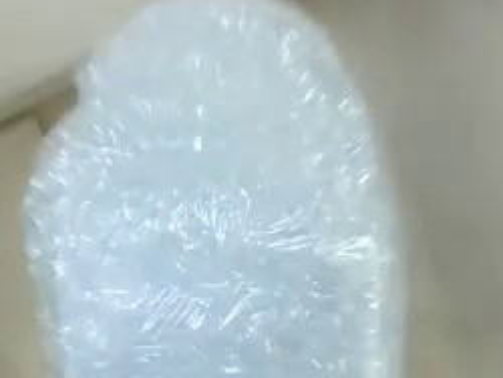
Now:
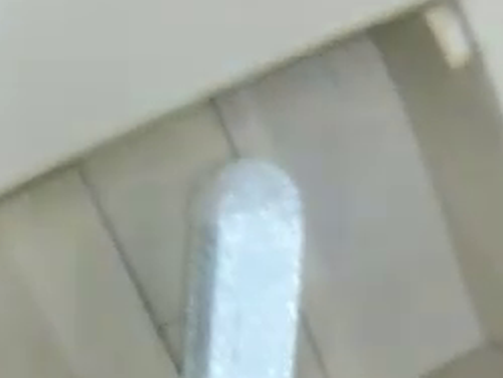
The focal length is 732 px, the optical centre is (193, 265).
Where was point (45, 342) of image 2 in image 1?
[1, 370]
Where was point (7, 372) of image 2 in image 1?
out of view
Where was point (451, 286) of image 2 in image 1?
out of view
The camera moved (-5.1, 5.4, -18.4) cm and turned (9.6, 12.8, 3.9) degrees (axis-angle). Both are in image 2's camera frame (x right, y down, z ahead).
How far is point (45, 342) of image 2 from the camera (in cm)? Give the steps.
In image 1: (1, 370)
Lens distortion: too large to triangulate
Estimated depth ≈ 45.8 cm
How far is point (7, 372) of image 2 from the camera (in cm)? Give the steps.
In image 1: out of view, so can't triangulate
Estimated depth ≈ 45.7 cm
